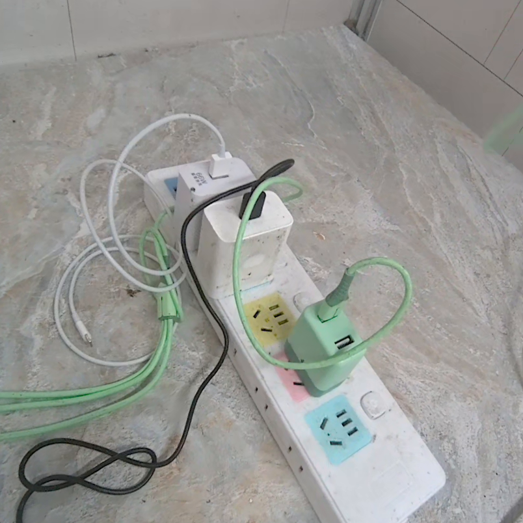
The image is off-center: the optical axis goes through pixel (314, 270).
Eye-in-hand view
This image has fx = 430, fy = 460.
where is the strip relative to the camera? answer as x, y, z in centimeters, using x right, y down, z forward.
4.4, 10.2, 26.3
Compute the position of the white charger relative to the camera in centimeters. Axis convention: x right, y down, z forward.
-2.8, -3.1, 27.7
